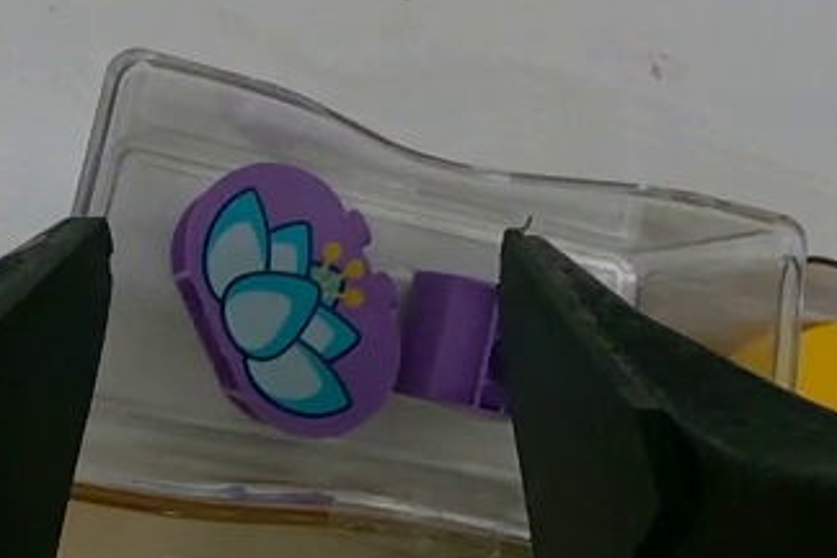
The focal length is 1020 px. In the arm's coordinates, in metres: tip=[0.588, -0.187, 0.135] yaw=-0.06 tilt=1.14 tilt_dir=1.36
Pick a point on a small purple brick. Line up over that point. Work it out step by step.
Small purple brick: at (453, 342)
Going straight down, the gripper lands at: (202, 293)
Offset right in the picture ≈ 0.064 m
Offset up in the picture ≈ -0.009 m
Picture right, in the arm's axes = (cos(yaw), sin(yaw)) = (cos(-0.06), sin(-0.06)) = (0.998, -0.060)
Picture up, in the arm's axes = (-sin(yaw), cos(yaw)) = (0.060, 0.998)
Move = offset right × picture right + offset up × picture up = 0.064 × (0.998, -0.060) + (-0.009) × (0.060, 0.998) = (0.063, -0.013) m
Target = tip + move = (0.588, -0.187) + (0.063, -0.013) = (0.651, -0.200) m
Length of the move = √(0.063² + (-0.013)²) = 0.064 m
Already lined up (within 0.02 m)? 0.064 ≥ 0.02, so no
